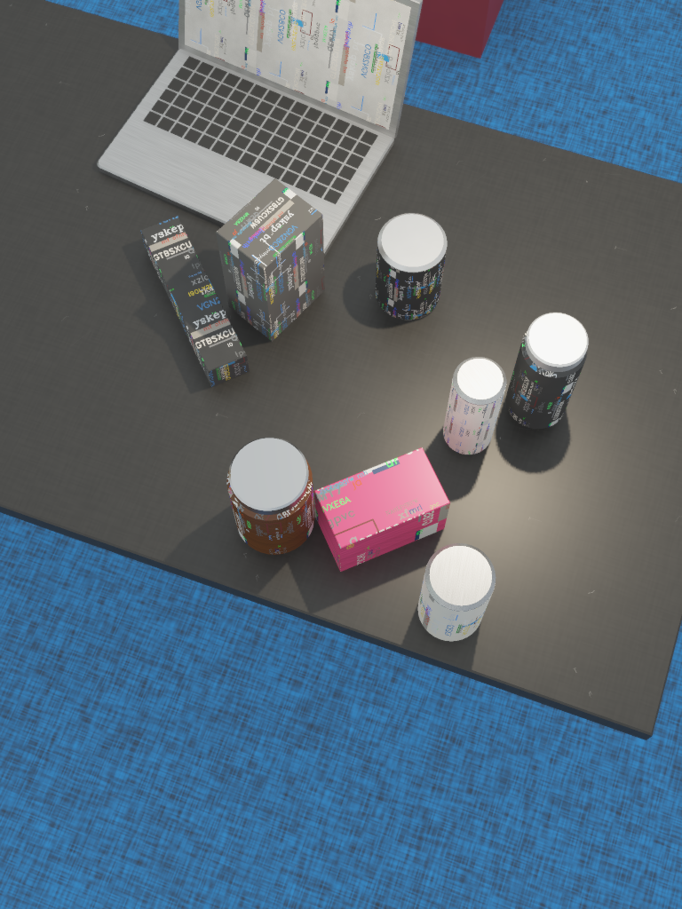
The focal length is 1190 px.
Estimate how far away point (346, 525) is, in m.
1.18
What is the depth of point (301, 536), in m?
1.22
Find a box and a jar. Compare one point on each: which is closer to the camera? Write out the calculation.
Box: pixel (195, 302), depth ≈ 131.8 cm
Jar: pixel (546, 370), depth ≈ 117.9 cm
Depths: 117.9 < 131.8
Answer: jar
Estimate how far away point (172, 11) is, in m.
2.62
